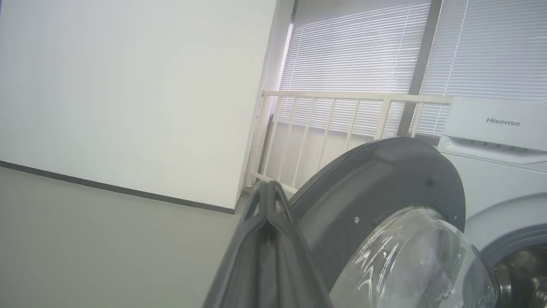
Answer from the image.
Question: Estimate how far from the lens the spot at (502, 231) is. Tell me briefly.
Answer: The depth is 15.8 inches.

Question: Estimate the distance from the camera to the spot at (489, 234). Tell me briefly.
Answer: Somewhere near 16.3 inches.

Question: how far away is the spot at (474, 227) from the spot at (472, 221)
Tell me briefly.
Answer: roughly 0.5 inches

Question: Range to the spot at (472, 221)? Tell me briefly.
Answer: The spot at (472, 221) sits about 17.0 inches away.

Question: camera to the spot at (474, 227) distance pls
Tell me briefly.
Answer: It's about 16.9 inches away.

